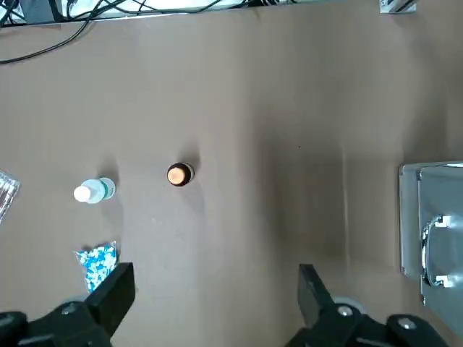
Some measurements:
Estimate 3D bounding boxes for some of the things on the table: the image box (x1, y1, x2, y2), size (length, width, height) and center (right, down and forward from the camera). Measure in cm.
- white bottle: [74, 178, 116, 204]; [4.1, 3.7, 10.1]; [-25.9, 3.2, 54.8] cm

